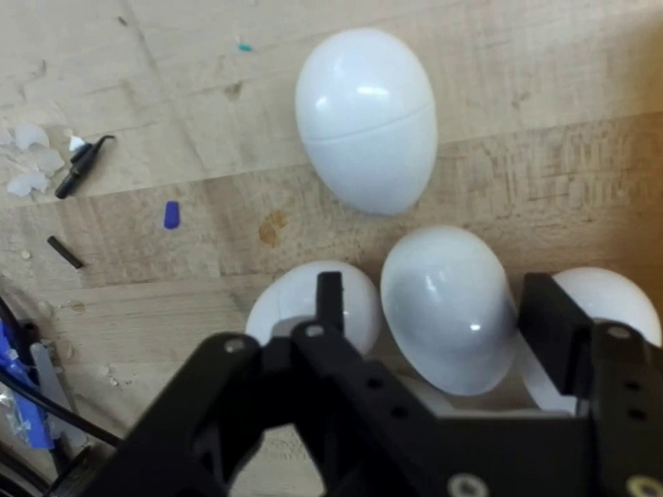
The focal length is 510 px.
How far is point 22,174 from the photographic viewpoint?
0.242m

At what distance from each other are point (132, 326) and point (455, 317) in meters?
0.176

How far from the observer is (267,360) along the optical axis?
11.9 centimetres

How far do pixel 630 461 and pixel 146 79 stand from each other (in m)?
0.206

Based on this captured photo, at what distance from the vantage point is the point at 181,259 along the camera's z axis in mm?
240

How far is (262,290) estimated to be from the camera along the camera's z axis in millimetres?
235

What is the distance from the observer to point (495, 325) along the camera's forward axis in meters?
0.166

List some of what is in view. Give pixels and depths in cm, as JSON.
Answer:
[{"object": "white egg", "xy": [449, 310], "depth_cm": 16.4}, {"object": "table", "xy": [208, 241], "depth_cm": 23.2}]

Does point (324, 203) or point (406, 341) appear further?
point (324, 203)

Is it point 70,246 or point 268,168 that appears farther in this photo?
point 70,246

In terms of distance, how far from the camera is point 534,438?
3.53 inches

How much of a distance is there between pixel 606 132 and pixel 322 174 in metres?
0.099

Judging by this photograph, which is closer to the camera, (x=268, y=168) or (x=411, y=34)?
(x=411, y=34)

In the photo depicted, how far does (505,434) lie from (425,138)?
98mm

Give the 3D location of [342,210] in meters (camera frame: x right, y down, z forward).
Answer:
(0.004, -0.016, 0.209)

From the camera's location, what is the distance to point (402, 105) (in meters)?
0.155

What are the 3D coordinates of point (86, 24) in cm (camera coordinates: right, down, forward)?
(-9.8, -9.0, 20.6)

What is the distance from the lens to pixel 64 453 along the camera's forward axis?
1.019ft
